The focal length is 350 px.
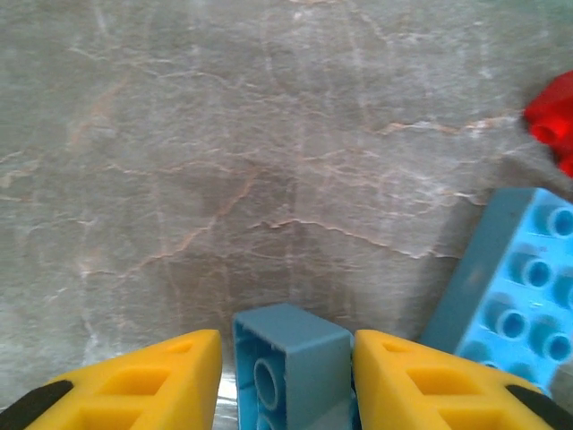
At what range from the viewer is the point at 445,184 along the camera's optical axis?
0.119 metres

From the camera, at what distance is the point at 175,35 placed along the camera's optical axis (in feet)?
0.354

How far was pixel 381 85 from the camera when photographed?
11.5 centimetres

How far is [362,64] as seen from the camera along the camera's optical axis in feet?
0.373

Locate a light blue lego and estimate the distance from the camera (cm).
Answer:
(291, 373), 8.1 cm

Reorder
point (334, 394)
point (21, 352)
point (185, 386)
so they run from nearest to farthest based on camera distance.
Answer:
point (185, 386) < point (334, 394) < point (21, 352)

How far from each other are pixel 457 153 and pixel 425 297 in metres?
0.050

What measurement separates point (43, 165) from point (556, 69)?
171mm

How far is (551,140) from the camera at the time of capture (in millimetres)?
114

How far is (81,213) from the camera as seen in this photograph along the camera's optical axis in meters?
0.108

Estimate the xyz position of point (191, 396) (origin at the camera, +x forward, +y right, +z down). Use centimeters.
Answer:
(6.6, -1.7, 3.4)

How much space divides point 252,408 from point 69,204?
82 mm

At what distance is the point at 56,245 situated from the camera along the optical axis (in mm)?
108

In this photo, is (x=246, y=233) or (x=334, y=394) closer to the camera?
(x=334, y=394)

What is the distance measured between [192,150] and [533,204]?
103 millimetres

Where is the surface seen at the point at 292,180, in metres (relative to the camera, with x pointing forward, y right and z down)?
(0.114, 0.003, -0.011)

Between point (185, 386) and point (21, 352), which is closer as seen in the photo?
point (185, 386)

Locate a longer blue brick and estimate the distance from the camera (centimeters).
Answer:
[516,287], 10.2 centimeters

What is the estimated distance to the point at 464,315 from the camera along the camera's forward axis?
0.106m
